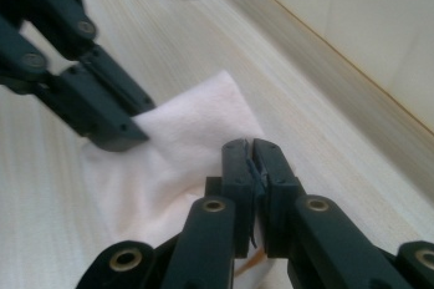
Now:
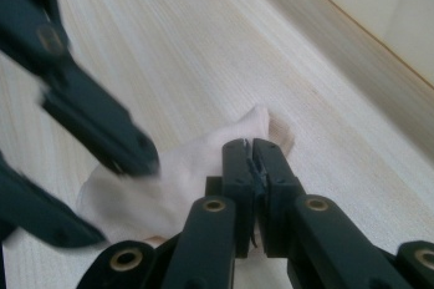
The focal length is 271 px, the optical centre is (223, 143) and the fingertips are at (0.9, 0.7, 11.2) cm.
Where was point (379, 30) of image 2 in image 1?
[384, 81]
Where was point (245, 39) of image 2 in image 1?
[250, 80]
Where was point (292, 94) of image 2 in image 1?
[301, 139]
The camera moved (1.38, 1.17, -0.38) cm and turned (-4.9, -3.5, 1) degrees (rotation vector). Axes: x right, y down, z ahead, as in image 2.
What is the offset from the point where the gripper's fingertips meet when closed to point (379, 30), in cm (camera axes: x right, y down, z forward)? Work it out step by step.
Match in image 1: (384, 81)
Lens distortion: small
Without the rotation = (384, 81) rotated by (4.9, 3.5, -1) degrees = (410, 50)
Parallax in x = 410 − 379 = 31 px
Pixels from centre = 410 − 223 = 187 px
Depth = (focal length × move right − pixels from centre × move ahead) ÷ parallax = (271 × 1.38 − 187 × (-0.38)) ÷ 31 = (373.98 − (-71.06)) ÷ 31 = 445.04 ÷ 31 = 14.4 cm
Right of the camera = (x − centre x) × depth ÷ focal length = (379 − 223) × 14.4 ÷ 271 = 8.3 cm
Down from the camera = (y − centre y) × depth ÷ focal length = (30 − 143) × 14.4 ÷ 271 = -6.0 cm
Offset = (right, down, depth) − fingertips = (8.3, -6.0, 14.4) − (0.9, 0.7, 11.2) = (7.4, -6.7, 3.2) cm
Between the fingers? no
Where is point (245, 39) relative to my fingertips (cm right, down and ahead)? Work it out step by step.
Match in image 1: (250, 80)
Lens distortion: small
Without the rotation = (250, 80) rotated by (4.9, 3.5, -1) degrees = (266, 54)
Parallax in x = 266 − 245 = 21 px
Pixels from centre = 266 − 223 = 43 px
Depth = (focal length × move right − pixels from centre × move ahead) ÷ parallax = (271 × 1.38 − 43 × (-0.38)) ÷ 21 = (373.98 − (-16.34)) ÷ 21 = 390.32 ÷ 21 = 18.6 cm
Right of the camera = (x − centre x) × depth ÷ focal length = (245 − 223) × 18.6 ÷ 271 = 1.5 cm
Down from the camera = (y − centre y) × depth ÷ focal length = (39 − 143) × 18.6 ÷ 271 = -7.1 cm
Offset = (right, down, depth) − fingertips = (1.5, -7.1, 18.6) − (0.9, 0.7, 11.2) = (0.6, -7.8, 7.4) cm
Between the fingers? no
